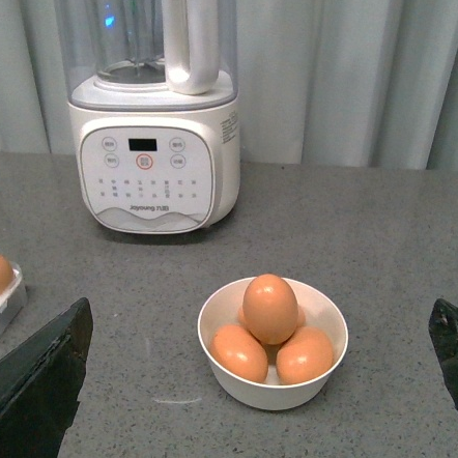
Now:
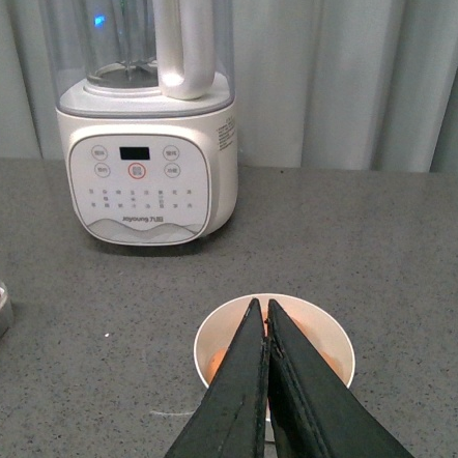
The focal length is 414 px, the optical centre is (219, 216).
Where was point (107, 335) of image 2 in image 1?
[115, 315]
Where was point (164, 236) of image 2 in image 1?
[169, 225]
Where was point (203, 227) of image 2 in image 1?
[207, 216]
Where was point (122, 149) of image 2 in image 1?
[131, 141]
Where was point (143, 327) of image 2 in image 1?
[149, 309]
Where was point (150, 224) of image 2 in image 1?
[156, 213]
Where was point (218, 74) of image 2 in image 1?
[221, 71]
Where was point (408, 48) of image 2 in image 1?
[405, 49]
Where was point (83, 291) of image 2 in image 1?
[92, 276]
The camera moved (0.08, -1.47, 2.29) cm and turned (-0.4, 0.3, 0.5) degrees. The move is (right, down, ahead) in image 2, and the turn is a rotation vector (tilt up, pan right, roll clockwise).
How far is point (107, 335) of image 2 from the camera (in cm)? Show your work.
Same point in image 1: (115, 315)
Lens distortion: small
With the camera's turn undone = (115, 315) rotated by (0.4, -0.3, -0.5) degrees = (114, 313)
Parallax in y = 313 - 335 = -22 px
Pixels from centre = 313 - 216 = 97 px
Depth = (focal length * move down - pixels from centre * move ahead) / parallax = (414 * (-1.47) - 97 * 2.29) / (-22) = (-608.58 - 222.13) / (-22) = -830.71 / (-22) = 37.8 cm
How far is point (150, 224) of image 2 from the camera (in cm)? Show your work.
Same point in image 1: (156, 213)
Lens distortion: small
With the camera's turn undone = (156, 213) rotated by (0.4, -0.3, -0.5) degrees = (154, 211)
Parallax in y = 211 - 224 = -13 px
Pixels from centre = 211 - 216 = -5 px
Depth = (focal length * move down - pixels from centre * move ahead) / parallax = (414 * (-1.47) - (-5) * 2.29) / (-13) = (-608.58 - (-11.45)) / (-13) = -597.13 / (-13) = 45.9 cm
